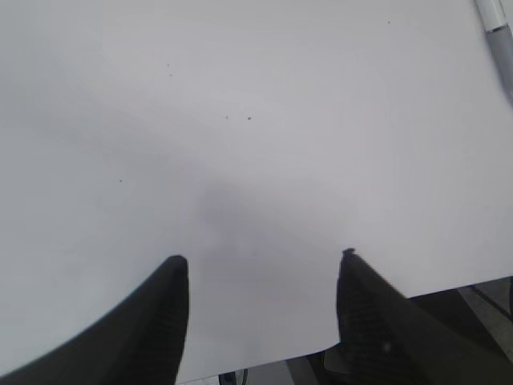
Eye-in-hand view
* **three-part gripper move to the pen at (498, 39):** Right by 5 inches, then up by 3 inches, then forward by 5 inches
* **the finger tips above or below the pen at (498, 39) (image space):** Below
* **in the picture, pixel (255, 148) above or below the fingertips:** Above
